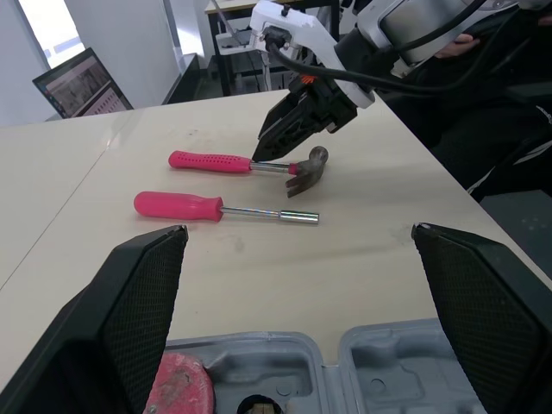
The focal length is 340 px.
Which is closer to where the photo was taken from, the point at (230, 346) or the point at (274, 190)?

the point at (230, 346)

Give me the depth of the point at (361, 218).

282 mm

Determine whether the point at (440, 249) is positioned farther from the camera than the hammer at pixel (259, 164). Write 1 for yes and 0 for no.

0

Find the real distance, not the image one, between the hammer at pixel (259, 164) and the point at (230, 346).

216 mm

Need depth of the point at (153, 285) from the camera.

76 mm

